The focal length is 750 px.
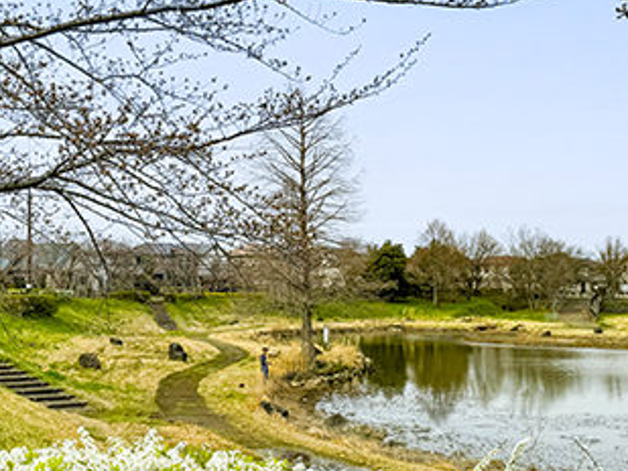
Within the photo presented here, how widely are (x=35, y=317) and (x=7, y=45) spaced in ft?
79.3

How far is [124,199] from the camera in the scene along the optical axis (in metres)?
5.72

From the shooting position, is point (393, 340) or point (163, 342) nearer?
point (163, 342)

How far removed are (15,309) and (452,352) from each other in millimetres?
19643

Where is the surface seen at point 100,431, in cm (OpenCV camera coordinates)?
(-378, 351, 1273)

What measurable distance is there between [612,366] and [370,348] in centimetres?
1021

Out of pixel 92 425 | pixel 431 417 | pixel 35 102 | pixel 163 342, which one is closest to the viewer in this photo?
pixel 35 102

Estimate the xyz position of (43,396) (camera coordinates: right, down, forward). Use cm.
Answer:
(-646, 390, 1694)

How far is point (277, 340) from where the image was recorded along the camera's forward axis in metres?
35.3

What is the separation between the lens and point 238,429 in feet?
50.5

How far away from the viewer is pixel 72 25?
5.73m

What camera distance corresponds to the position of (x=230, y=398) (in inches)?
744

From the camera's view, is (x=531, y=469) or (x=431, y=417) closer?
(x=531, y=469)

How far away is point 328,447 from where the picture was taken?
46.8 feet

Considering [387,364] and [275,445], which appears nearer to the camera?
[275,445]

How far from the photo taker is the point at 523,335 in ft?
142

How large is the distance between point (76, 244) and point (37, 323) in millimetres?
22711

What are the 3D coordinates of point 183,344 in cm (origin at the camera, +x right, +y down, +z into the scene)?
(-499, 418, 2805)

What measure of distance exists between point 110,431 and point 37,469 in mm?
9867

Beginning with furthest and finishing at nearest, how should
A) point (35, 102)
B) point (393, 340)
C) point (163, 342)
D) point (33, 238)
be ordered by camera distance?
1. point (393, 340)
2. point (163, 342)
3. point (33, 238)
4. point (35, 102)

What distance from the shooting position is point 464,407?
2119 cm

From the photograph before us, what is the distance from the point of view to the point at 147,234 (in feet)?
19.2

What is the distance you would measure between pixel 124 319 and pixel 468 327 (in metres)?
22.2
